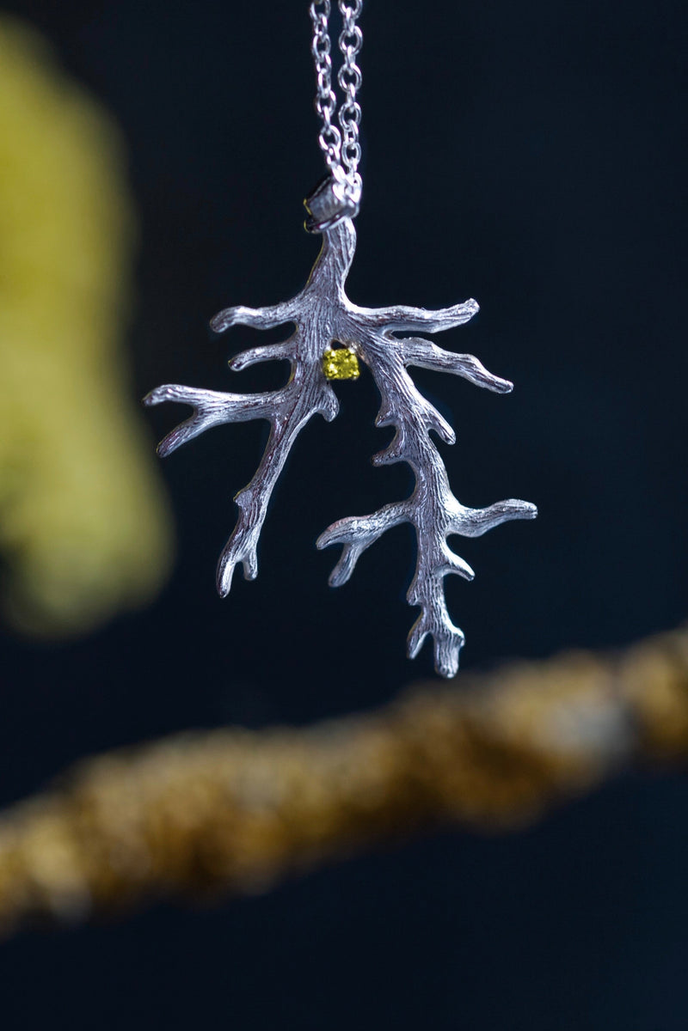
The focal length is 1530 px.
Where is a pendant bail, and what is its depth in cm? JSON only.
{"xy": [332, 201], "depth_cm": 11.6}
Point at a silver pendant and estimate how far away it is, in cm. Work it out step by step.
Pixel: (318, 397)
Edges: (310, 199), (450, 674)
Apparent span = √((450 - 310)² + (674 - 199)²) = 495 px
Actual span ≈ 3.9 cm
Depth = focal length × actual span / apparent span = 1530 × 3.9 / 495 = 12.1 cm
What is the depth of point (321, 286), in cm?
12.0
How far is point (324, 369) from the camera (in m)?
0.122
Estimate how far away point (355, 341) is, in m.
0.122
